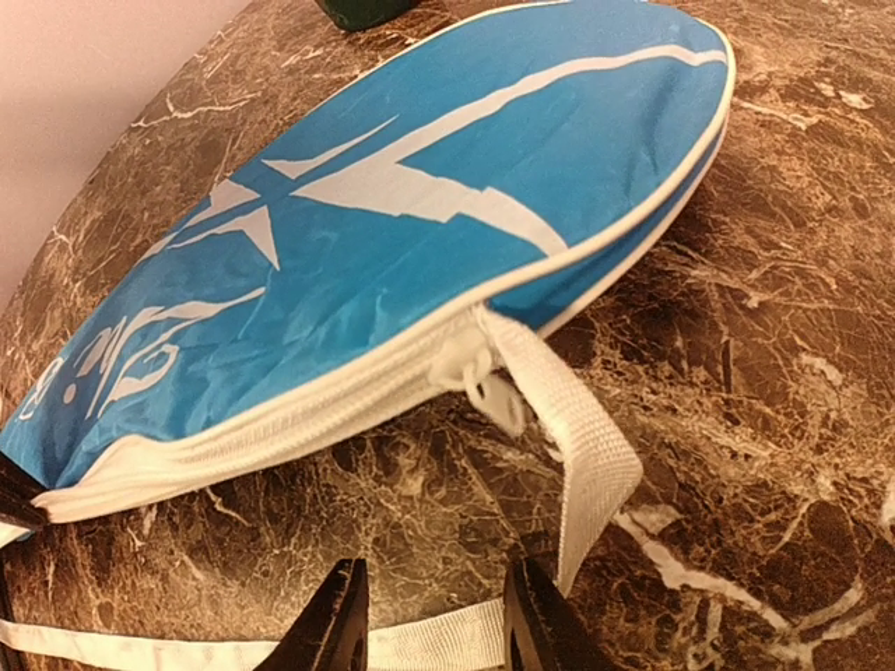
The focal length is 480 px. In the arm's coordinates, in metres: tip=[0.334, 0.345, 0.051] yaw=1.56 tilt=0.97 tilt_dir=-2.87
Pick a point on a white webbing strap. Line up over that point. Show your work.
White webbing strap: at (462, 639)
Spot straight below the gripper: (490, 573)
Offset right in the image: about -0.009 m
Offset up in the image: about -0.021 m
Image right, in the arm's axes = (cos(yaw), sin(yaw)) = (cos(1.56), sin(1.56)) = (0.011, 1.000)
Image up, in the arm's axes = (-sin(yaw), cos(yaw)) = (-1.000, 0.011)
Move = offset right * image right + offset up * image up = -0.009 * (0.011, 1.000) + (-0.021) * (-1.000, 0.011) = (0.021, -0.009) m
Goal = tip + move = (0.334, 0.345) + (0.021, -0.009) = (0.355, 0.336) m
Distance to move = sqrt(0.021^2 + (-0.009)^2) = 0.023 m
Lined up before the move (within 0.02 m)? 0.023 >= 0.02, so no
